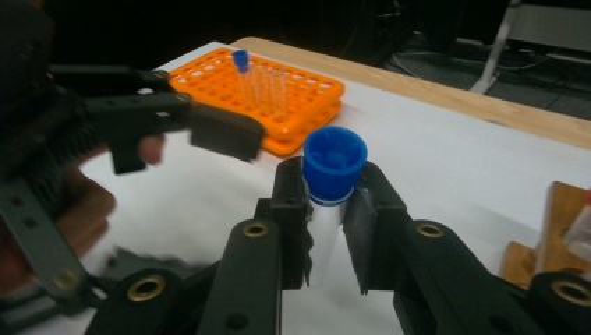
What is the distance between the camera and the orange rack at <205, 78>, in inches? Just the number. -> 17.1
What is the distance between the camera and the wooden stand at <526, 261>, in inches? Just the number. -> 8.8
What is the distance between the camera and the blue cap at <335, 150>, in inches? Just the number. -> 2.9
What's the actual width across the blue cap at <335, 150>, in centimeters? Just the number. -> 1.3
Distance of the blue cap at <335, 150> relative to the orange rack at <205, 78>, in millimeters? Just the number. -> 404
